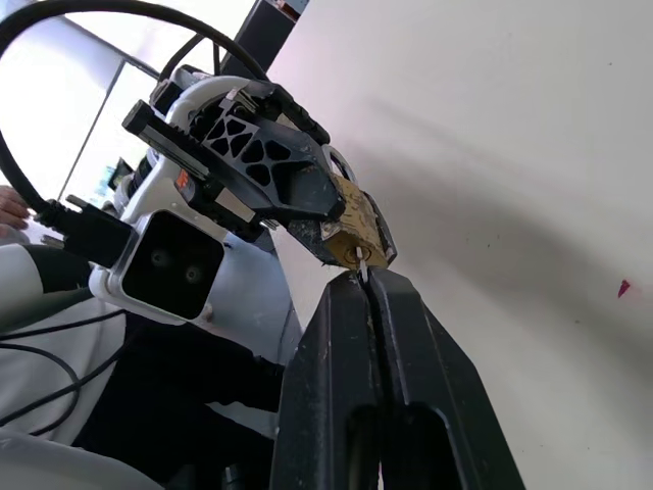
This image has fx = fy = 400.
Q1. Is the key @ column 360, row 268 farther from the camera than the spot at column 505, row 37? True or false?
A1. false

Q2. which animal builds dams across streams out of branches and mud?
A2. beavers build dams like that.

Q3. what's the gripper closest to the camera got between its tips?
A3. it's pinching a small, light-coloured metal piece that looks like a key.

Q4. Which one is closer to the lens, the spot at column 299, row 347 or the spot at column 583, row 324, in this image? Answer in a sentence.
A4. The spot at column 299, row 347 is nearer.

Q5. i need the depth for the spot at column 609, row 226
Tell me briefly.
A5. 16.1 cm, roughly.

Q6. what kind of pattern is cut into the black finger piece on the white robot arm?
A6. it has a lattice of rounded, mostly triangular holes.

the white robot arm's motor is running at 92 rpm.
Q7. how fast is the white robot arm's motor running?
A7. it's running at 92 rpm.

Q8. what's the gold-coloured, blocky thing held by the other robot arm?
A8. a brass padlock

